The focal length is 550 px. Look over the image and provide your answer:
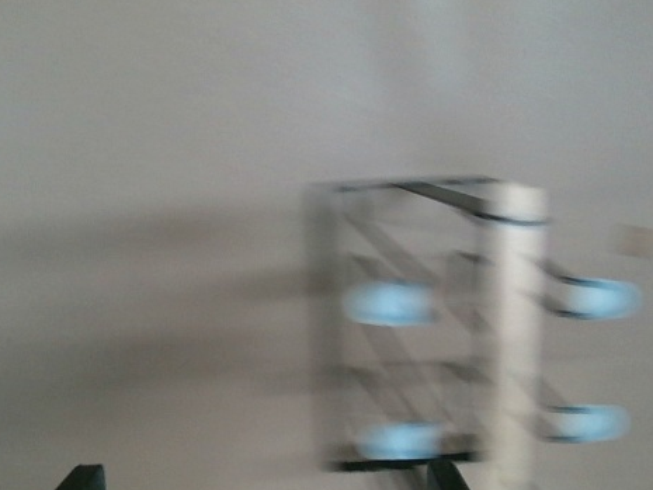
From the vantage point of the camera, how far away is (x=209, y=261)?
39.4 centimetres

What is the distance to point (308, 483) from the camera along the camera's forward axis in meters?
0.44

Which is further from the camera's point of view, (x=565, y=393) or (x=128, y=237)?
(x=565, y=393)

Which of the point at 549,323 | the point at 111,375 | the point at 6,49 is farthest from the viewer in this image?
the point at 549,323

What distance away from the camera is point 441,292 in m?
0.42

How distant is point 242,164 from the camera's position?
38.3cm

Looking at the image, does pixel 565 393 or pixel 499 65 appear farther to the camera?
pixel 565 393

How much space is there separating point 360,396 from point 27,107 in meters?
0.32

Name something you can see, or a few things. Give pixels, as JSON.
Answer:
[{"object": "holder", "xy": [513, 346]}]

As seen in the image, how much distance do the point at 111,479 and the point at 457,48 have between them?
0.42 metres

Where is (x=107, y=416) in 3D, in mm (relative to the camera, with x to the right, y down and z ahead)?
(-170, 133, 408)

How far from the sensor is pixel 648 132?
0.41 metres

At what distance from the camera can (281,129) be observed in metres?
0.38

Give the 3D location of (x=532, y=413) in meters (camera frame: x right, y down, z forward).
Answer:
(0.169, 0.138, 0.446)

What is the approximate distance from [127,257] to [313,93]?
0.579ft

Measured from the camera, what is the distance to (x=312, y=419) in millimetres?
426

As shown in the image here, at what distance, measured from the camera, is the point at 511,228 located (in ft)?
1.12

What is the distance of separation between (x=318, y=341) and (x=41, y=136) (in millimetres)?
244
